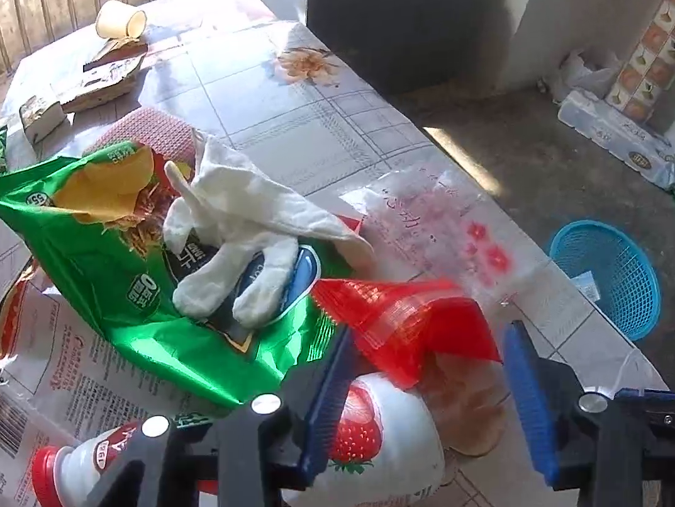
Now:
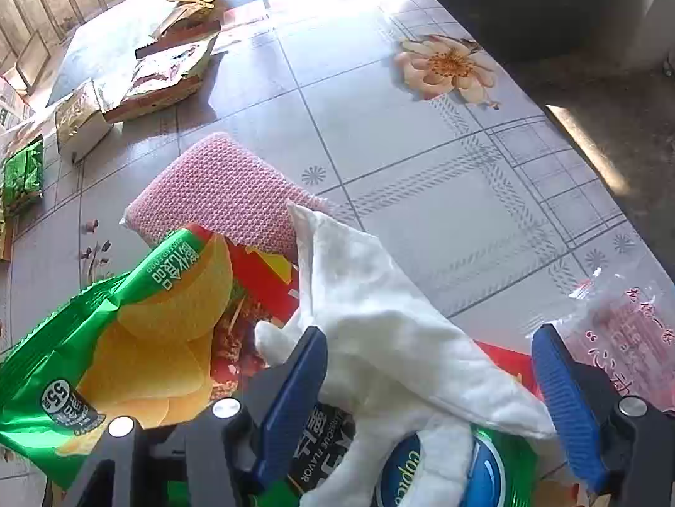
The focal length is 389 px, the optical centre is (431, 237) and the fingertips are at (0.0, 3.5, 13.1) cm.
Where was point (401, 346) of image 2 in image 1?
[249, 188]
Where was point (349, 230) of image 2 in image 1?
[228, 148]
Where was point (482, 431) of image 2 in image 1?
[305, 242]
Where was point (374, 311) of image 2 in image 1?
[235, 170]
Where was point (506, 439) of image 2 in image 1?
[321, 245]
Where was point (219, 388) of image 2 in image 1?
[137, 217]
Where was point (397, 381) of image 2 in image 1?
[249, 219]
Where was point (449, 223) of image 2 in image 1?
[297, 149]
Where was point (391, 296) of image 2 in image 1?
[248, 169]
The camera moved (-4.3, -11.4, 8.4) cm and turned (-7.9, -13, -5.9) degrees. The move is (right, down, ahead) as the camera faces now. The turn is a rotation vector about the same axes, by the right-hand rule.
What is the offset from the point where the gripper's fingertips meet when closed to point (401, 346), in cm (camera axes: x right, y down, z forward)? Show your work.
Match in image 1: (249, 188)
Lens distortion: large, but it has little effect on this depth
Corrected for the turn = (249, 188) rotated by (7.9, 13, 5.9) degrees = (352, 124)
Shift in y = 124 - 346 = -222 px
Pixels from centre = 124 - 237 = -113 px
Depth = (focal length * move down - pixels from centre * move ahead) / shift = (389 * (-11.4) - (-113) * 8.4) / (-222) = (-4434.6 - (-949.2)) / (-222) = -3485.4 / (-222) = 15.7 cm
Right of the camera = (x - centre x) * depth / focal length = (401 - 431) * 15.7 / 389 = -1.2 cm
Down from the camera = (y - centre y) * depth / focal length = (346 - 237) * 15.7 / 389 = 4.4 cm
Offset = (right, down, depth) - fingertips = (-1.2, 4.4, 15.7) - (0.0, 3.5, 13.1) = (-1.2, 0.9, 2.6) cm
Would the fingertips close on that exact spot? no
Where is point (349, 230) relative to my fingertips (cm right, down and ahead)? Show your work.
Match in image 1: (228, 148)
Lens distortion: too large to triangulate
Estimated depth ~ 18.8 cm
Right of the camera = (x - centre x) * depth / focal length = (349 - 431) * 18.8 / 389 = -4.0 cm
Down from the camera = (y - centre y) * depth / focal length = (230 - 237) * 18.8 / 389 = -0.3 cm
Offset = (right, down, depth) - fingertips = (-4.0, -0.3, 18.8) - (0.0, 3.5, 13.1) = (-4.0, -3.8, 5.7) cm
Would the fingertips close on that exact spot? no
